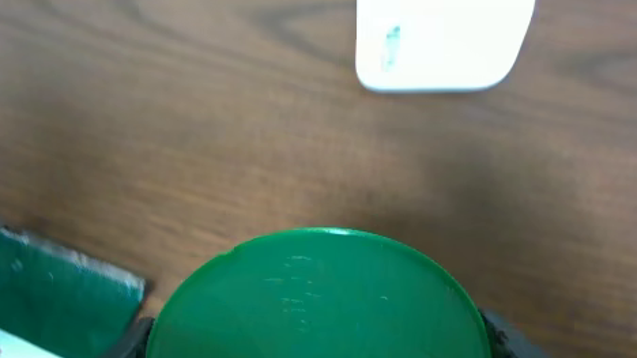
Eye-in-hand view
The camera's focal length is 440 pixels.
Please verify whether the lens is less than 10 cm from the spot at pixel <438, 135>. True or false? false
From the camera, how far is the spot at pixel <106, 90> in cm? 28 cm
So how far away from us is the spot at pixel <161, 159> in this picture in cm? 25 cm
